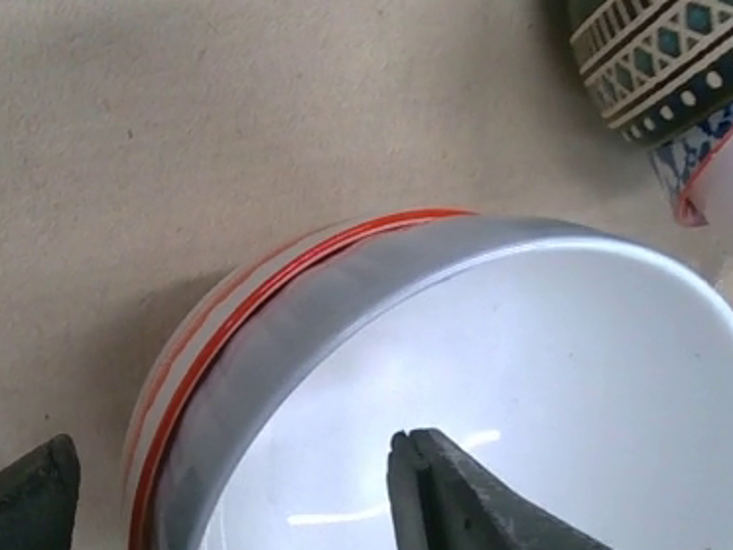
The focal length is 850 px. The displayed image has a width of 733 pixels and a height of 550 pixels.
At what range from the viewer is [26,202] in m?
0.170

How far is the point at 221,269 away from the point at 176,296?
13 mm

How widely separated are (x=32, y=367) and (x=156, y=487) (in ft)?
0.213

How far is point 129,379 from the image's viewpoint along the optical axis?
19.2cm

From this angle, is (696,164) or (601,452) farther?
(696,164)

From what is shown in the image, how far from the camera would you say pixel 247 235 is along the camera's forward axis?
0.202 meters

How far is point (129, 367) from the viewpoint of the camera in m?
0.191

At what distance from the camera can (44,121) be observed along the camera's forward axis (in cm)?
16.8

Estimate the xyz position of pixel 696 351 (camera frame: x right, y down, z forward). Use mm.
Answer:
(58, 14, 154)

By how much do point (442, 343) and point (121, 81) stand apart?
88mm

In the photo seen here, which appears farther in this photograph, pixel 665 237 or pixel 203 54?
pixel 665 237

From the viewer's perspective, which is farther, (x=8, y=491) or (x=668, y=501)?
(x=668, y=501)

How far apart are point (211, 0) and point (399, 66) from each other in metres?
0.054

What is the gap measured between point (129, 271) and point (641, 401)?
111 mm

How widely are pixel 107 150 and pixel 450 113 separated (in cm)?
9.5

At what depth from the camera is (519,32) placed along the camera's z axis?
23.9cm

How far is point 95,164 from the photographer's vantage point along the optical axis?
17.7 cm

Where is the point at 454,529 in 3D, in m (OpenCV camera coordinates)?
(0.012, 0.035, 0.115)

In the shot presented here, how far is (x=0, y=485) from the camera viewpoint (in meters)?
0.112

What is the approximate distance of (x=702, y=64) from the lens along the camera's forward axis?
0.189 m

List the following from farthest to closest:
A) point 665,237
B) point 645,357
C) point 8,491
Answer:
point 665,237 → point 645,357 → point 8,491

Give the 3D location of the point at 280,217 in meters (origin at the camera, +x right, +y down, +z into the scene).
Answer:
(-0.021, -0.014, 0.207)

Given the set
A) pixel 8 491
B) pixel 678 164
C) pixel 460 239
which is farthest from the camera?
pixel 678 164
